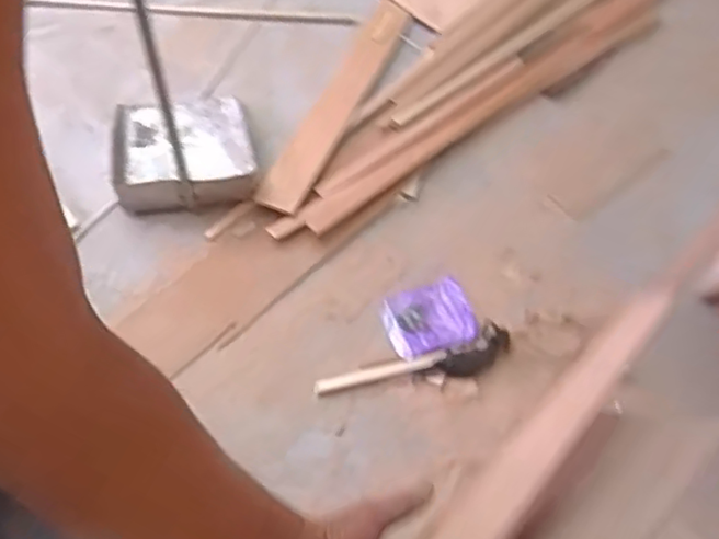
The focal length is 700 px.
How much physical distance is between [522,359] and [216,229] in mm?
699

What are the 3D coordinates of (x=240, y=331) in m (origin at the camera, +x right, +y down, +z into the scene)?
(-0.247, 0.129, 1.444)

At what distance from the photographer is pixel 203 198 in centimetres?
149.7

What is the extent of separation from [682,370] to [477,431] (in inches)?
19.31

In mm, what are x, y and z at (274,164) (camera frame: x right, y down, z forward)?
(-194, -239, 1591)

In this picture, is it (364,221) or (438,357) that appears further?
(364,221)

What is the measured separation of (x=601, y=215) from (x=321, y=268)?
0.624 meters

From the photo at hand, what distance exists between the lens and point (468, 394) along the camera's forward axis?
53.37 inches

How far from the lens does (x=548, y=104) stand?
169.4 cm

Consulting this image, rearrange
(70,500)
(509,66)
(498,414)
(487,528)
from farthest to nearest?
1. (509,66)
2. (498,414)
3. (487,528)
4. (70,500)

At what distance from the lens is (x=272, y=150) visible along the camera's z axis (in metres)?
1.613

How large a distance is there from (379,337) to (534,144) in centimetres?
59.5

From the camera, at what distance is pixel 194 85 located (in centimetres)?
164.9

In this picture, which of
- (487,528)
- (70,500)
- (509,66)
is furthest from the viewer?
(509,66)

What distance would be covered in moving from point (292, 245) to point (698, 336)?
0.886 meters

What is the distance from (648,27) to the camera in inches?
71.94

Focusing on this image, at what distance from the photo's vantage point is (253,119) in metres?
1.625

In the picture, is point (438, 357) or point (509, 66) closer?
point (438, 357)

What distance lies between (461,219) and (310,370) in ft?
1.587

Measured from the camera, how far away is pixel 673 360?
4.898 ft

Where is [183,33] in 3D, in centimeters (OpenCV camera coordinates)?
(-43.2, -58.0, 170.8)

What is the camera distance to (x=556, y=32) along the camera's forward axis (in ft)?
5.922

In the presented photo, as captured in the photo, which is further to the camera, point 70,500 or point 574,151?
point 574,151
